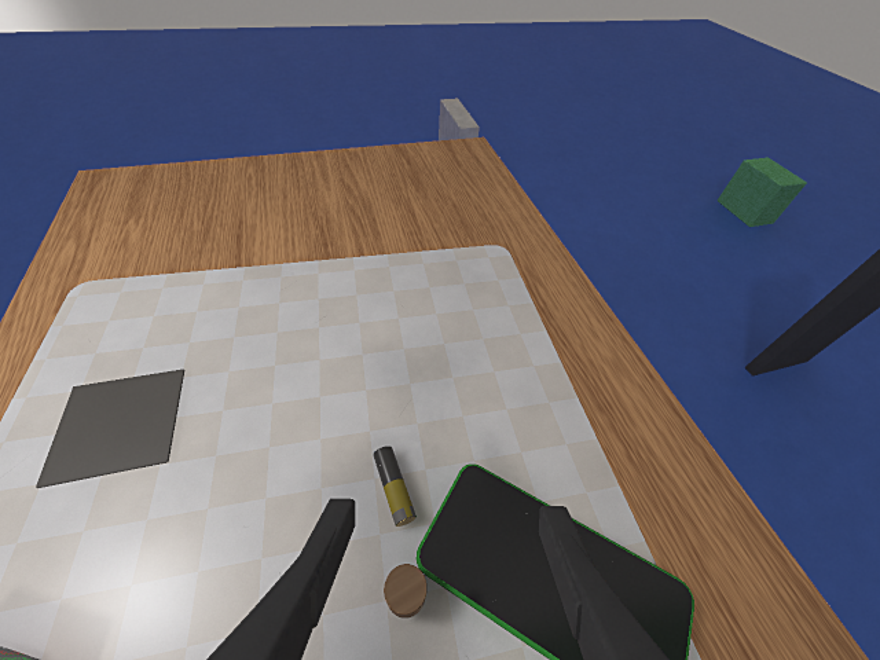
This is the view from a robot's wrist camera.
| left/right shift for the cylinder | 0.02 m left |
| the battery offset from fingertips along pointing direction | 0.11 m |
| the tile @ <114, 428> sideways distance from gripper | 0.24 m left |
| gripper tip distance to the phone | 0.13 m |
